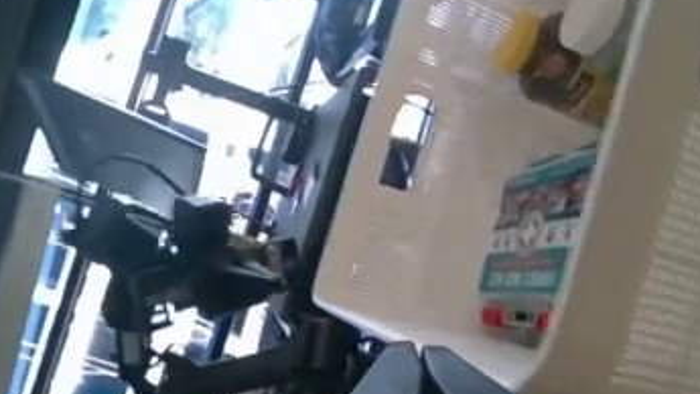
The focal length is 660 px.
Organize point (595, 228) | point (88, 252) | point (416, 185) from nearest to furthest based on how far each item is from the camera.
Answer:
1. point (595, 228)
2. point (416, 185)
3. point (88, 252)

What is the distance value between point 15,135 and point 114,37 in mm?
729

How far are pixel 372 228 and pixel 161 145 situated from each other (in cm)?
72.6

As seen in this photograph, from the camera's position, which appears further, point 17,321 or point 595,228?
point 17,321

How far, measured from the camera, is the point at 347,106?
1.165m

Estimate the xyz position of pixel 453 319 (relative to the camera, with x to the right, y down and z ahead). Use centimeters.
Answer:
(8.6, 10.2, 53.9)

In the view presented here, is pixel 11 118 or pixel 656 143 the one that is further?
pixel 11 118

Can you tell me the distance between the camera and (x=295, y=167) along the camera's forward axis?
5.168 ft

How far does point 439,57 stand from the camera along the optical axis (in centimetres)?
55.7

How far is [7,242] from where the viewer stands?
342.7cm

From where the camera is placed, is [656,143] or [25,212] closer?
[656,143]

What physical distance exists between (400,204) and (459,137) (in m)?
0.076

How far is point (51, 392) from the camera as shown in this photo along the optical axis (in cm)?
346.0

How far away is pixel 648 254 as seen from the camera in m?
0.192

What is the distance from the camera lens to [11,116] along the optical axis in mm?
3486

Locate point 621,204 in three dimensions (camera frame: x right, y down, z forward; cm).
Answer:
(7.8, 0.2, 18.8)

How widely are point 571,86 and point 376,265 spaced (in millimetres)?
203

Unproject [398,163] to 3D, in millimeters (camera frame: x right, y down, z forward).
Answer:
(41, -27, 552)

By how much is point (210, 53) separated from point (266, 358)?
3.165 m

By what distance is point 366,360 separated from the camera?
0.813 meters

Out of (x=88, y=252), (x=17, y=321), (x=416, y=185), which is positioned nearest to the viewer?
(x=416, y=185)

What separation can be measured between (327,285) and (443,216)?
11.2cm

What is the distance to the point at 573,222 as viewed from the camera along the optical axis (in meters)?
0.420
